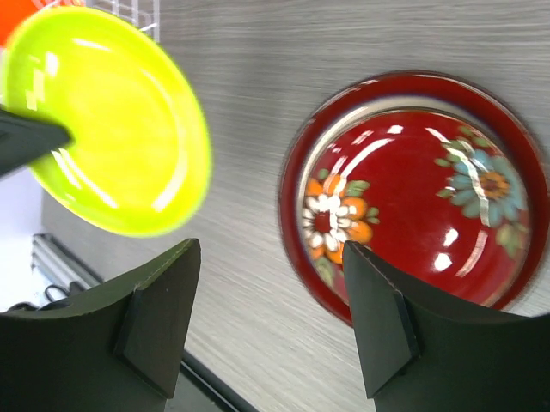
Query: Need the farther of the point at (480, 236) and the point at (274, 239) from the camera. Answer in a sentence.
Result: The point at (274, 239) is further.
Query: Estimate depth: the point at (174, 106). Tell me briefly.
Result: About 0.207 m from the camera.
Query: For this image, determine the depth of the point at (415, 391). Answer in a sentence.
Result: It's 0.075 m away.
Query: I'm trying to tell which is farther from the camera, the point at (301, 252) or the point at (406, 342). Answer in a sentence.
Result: I'd go with the point at (301, 252).
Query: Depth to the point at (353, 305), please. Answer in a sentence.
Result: Its depth is about 0.130 m.
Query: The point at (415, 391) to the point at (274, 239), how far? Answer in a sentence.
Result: I get 0.271 m.
